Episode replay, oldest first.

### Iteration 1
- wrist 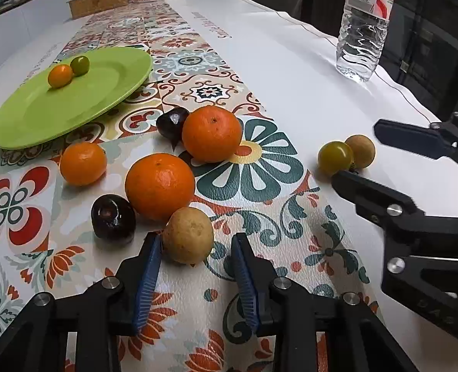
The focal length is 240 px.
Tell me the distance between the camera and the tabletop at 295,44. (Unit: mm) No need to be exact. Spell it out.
Three hundred forty-nine millimetres.

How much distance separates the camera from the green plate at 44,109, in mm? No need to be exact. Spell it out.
Two hundred three millimetres.


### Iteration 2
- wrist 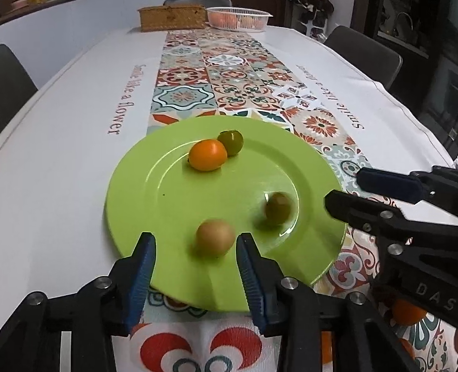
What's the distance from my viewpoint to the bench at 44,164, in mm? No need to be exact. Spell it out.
Two hundred thirty millimetres.

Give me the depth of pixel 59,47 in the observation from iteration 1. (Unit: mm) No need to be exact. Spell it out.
Three hundred eighty millimetres.

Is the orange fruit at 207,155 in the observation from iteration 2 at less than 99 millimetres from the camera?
No.

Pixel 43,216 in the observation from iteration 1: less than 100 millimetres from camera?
No.

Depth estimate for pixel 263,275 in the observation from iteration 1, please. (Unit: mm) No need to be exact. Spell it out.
Eighty-eight millimetres.

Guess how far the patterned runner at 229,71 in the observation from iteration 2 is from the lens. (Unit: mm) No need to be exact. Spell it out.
Four hundred thirty-five millimetres.

